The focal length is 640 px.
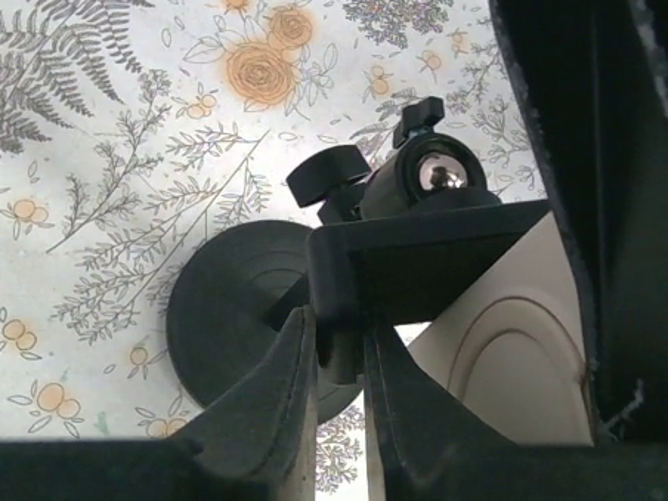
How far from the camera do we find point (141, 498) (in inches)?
1.33

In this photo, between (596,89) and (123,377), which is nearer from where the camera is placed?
(596,89)

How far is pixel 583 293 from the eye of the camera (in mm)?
89

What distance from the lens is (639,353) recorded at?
3.13 inches

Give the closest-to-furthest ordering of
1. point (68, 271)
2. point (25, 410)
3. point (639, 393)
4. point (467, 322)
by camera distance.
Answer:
point (639, 393) < point (467, 322) < point (25, 410) < point (68, 271)

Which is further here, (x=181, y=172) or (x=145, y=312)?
(x=181, y=172)

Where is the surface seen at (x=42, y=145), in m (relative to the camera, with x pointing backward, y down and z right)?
(-0.334, -0.055, -0.152)

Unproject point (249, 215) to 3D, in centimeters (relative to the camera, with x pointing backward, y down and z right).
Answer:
(-35.7, -2.0, -4.7)

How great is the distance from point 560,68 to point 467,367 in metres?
0.075

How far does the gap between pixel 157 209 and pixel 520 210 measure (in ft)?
0.775

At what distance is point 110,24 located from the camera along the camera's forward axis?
1.197ft

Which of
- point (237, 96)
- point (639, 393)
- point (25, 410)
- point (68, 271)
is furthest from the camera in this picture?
point (237, 96)

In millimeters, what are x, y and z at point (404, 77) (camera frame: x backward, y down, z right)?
(-416, -114, 47)

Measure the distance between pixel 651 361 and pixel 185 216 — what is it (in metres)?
0.296

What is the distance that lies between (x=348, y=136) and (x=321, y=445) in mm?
182

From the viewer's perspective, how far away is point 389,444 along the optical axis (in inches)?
2.92

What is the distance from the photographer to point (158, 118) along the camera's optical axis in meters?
0.357

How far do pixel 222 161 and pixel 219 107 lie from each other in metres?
0.035

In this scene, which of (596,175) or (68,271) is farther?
(68,271)

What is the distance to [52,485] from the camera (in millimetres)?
33

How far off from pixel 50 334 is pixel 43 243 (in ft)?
0.152

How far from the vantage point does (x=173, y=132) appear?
35.8 centimetres

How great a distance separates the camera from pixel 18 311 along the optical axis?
1.012 ft
